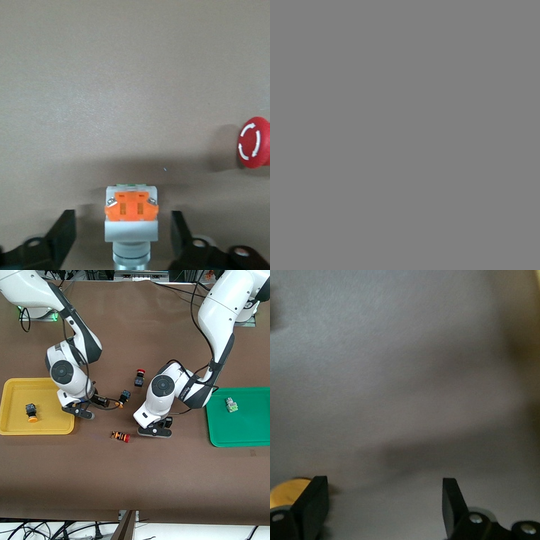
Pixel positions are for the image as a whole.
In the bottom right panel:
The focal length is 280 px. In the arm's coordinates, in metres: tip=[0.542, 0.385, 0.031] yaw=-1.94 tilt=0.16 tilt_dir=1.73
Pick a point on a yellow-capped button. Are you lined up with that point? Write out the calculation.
Yellow-capped button: at (289, 492)
Spot straight below the gripper: (396, 463)
Gap right in the image ≈ -0.075 m
Gap up in the image ≈ -0.018 m
Image right, in the arm's axes = (cos(yaw), sin(yaw)) = (cos(-1.94), sin(-1.94)) = (-0.361, -0.933)
Image up, in the arm's axes = (-sin(yaw), cos(yaw)) = (0.933, -0.361)
Move = gap right · image right + gap up · image up = -0.075 · (-0.361, -0.933) + (-0.018) · (0.933, -0.361) = (0.010, 0.076) m
New position = tip + move = (0.542, 0.385) + (0.010, 0.076) = (0.552, 0.461) m
Length of the move = √(0.010² + 0.076²) = 0.077 m
Lined up (within 0.02 m)? 0.077 ≥ 0.02, so no
